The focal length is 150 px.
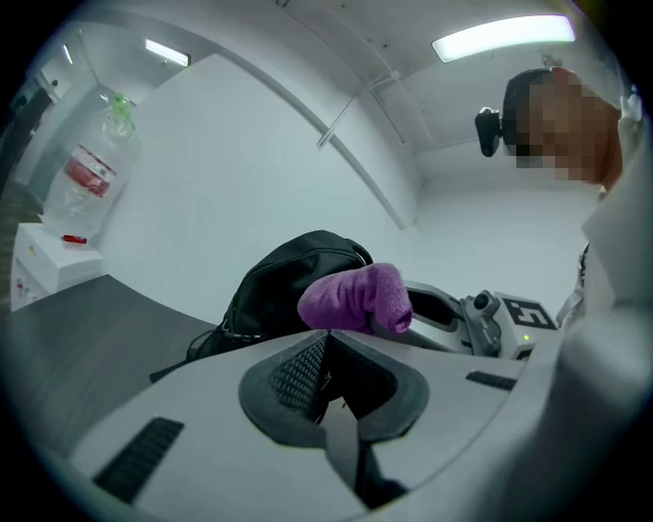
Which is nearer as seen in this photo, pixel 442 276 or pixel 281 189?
pixel 281 189

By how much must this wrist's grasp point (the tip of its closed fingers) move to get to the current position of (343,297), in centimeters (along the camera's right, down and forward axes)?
(0.7, -1.9, 2.1)

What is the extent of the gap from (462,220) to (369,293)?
192.1cm

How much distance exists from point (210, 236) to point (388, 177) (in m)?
1.529

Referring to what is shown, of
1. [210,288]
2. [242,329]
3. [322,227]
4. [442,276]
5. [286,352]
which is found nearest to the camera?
[286,352]

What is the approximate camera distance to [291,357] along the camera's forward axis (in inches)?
2.56

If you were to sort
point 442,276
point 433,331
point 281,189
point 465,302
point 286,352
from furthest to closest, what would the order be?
1. point 442,276
2. point 281,189
3. point 465,302
4. point 433,331
5. point 286,352

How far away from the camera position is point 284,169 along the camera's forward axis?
2.609ft

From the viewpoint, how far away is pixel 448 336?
10.5 cm

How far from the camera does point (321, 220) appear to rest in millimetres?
979

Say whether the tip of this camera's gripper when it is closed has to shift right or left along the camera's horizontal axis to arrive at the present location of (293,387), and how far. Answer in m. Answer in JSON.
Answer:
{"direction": "left", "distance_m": 0.025}

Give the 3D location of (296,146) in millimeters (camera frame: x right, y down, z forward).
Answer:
(-186, -687, 824)

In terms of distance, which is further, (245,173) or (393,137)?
(393,137)

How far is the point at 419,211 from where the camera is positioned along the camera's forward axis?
1.774 m

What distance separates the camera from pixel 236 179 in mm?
649

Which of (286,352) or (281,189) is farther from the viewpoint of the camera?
(281,189)

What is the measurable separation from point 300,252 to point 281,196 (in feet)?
2.214

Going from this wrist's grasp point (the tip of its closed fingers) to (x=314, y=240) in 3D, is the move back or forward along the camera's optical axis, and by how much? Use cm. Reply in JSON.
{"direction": "forward", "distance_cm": 16.6}

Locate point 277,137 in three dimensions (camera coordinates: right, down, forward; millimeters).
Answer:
(-288, -702, 742)

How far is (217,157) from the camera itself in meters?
0.578

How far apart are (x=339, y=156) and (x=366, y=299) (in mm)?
1214

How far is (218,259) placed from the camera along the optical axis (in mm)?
640

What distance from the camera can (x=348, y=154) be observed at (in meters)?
1.061

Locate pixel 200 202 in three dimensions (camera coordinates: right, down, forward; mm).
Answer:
(-569, -249, 561)

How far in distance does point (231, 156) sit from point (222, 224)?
0.351 metres

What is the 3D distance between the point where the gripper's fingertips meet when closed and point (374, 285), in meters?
0.043

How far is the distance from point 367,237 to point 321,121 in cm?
95.7
